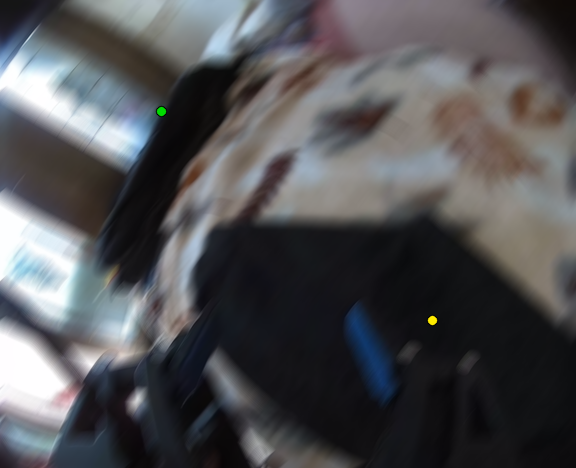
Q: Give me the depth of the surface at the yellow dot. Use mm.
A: Roughly 152 mm from the viewpoint.
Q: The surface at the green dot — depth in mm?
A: That's 867 mm.
